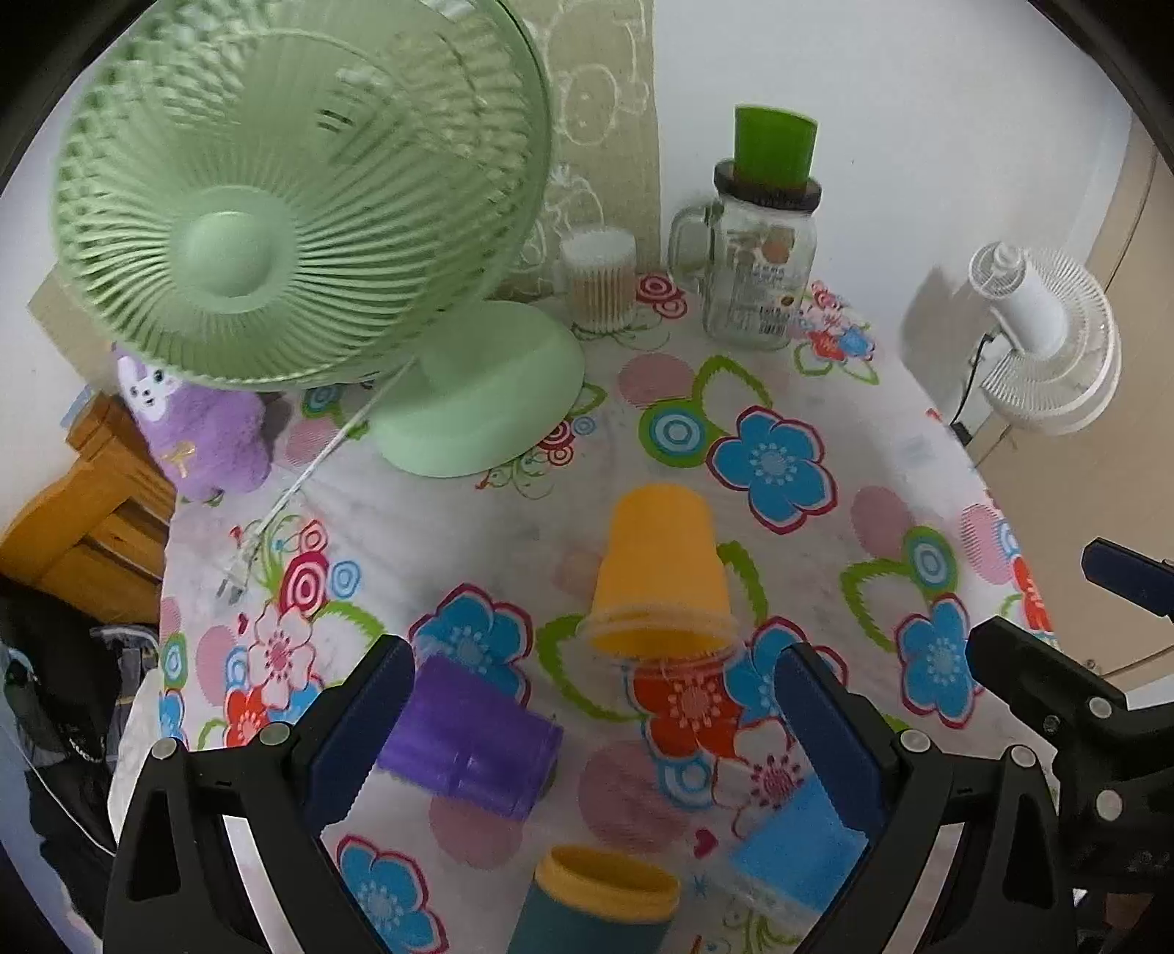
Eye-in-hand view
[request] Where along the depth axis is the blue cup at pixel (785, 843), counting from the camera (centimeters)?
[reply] 13.9 centimeters
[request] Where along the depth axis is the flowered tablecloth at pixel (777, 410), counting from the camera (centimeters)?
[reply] 29.7 centimeters
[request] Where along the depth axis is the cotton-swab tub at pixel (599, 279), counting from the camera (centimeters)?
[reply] 30.3 centimeters
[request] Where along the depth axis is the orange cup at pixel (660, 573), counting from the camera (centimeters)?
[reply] 18.6 centimeters
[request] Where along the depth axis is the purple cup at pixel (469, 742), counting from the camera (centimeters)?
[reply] 16.6 centimeters
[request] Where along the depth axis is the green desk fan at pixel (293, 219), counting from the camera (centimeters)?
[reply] 9.1 centimeters
